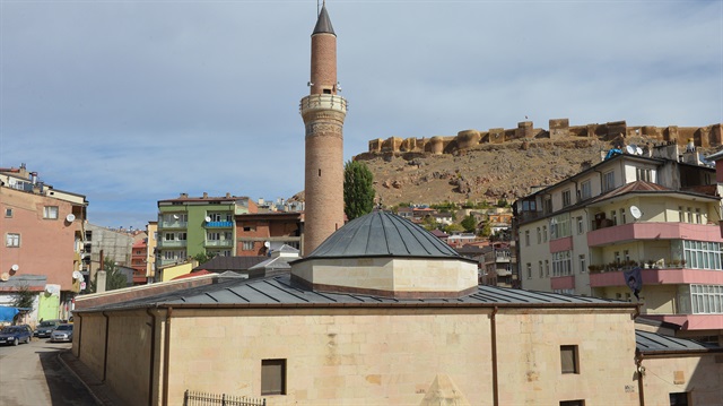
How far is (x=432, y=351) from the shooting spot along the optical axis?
58.5 ft

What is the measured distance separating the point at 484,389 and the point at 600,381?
407 cm

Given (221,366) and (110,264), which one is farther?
(110,264)

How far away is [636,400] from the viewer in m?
19.8

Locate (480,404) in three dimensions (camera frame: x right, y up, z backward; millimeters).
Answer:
(3452, -5824, -18031)

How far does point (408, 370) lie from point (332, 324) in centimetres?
256

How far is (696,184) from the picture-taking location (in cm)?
3994

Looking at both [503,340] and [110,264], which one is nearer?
[503,340]

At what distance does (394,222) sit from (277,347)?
7.07 metres

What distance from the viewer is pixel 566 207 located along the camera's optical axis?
42938mm

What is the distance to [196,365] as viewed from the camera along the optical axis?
15.7 m

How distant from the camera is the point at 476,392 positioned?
18141 millimetres

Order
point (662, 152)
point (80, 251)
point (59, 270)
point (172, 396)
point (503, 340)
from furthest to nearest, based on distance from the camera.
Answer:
point (80, 251) > point (59, 270) > point (662, 152) > point (503, 340) > point (172, 396)

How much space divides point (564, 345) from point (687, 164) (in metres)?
26.3

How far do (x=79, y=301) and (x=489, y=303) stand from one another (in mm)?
24489

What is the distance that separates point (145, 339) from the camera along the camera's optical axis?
55.8 feet

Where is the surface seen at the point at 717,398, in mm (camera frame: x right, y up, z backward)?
(12004, -6582, -20969)

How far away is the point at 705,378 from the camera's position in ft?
68.9

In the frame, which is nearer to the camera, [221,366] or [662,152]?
[221,366]

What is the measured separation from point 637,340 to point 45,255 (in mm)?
51066

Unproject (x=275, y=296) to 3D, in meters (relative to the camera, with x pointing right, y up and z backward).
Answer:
(-2.46, -2.67, -17.75)

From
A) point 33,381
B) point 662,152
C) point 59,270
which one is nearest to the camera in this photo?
point 33,381

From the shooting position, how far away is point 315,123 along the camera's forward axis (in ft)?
154
